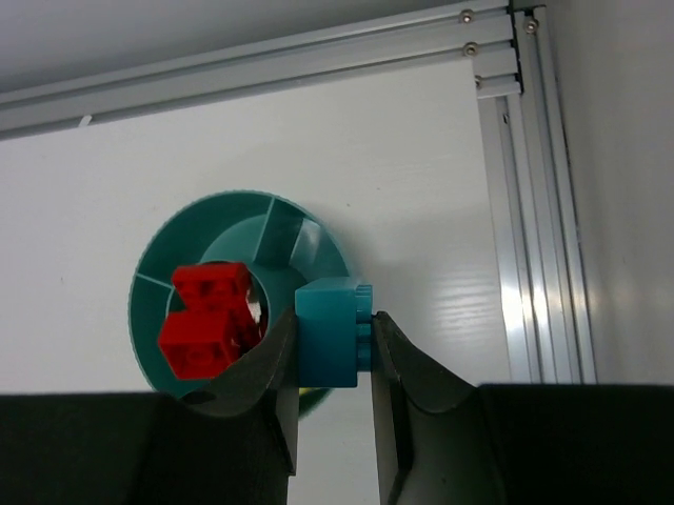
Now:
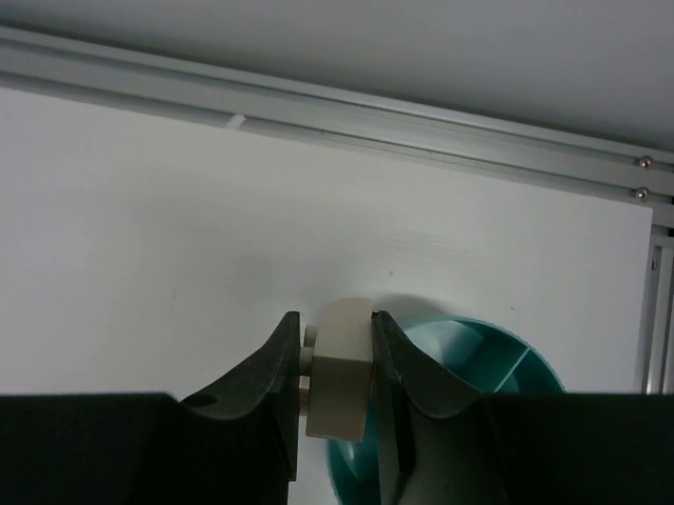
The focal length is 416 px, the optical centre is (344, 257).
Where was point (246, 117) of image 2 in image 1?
[94, 115]
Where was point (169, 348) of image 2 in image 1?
[69, 323]
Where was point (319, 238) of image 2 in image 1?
[163, 194]
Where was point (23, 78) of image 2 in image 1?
out of view
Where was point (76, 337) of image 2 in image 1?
[2, 332]
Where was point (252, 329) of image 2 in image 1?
[127, 290]
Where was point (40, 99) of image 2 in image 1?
out of view
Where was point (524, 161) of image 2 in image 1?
[339, 62]
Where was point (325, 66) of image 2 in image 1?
[139, 46]
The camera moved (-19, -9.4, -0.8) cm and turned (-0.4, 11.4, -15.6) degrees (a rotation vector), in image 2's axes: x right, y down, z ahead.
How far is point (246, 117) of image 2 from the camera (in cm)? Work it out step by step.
Same point in image 1: (94, 115)
Lens distortion: small
Corrected for the turn = (94, 115) rotated by (0.4, -11.4, 15.6) degrees = (23, 7)
Shift in x = 23 − 246 = -223 px
Pixels from centre = 23 − 344 = -321 px
Depth = (focal length × move right − pixels from centre × move ahead) ÷ shift = (416 × (-19) − (-321) × (-0.8)) ÷ (-223) = (-7904 − 256.8) ÷ (-223) = -8160.8 ÷ (-223) = 36.6 cm
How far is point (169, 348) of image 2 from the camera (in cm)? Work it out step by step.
Same point in image 1: (69, 323)
Lens distortion: small
Corrected for the turn = (69, 323) rotated by (0.4, -11.4, 15.6) degrees = (-78, 229)
Shift in x = -78 − 169 = -247 px
Pixels from centre = -78 − 344 = -422 px
Depth = (focal length × move right − pixels from centre × move ahead) ÷ shift = (416 × (-19) − (-422) × (-0.8)) ÷ (-247) = (-7904 − 337.6) ÷ (-247) = -8241.6 ÷ (-247) = 33.4 cm
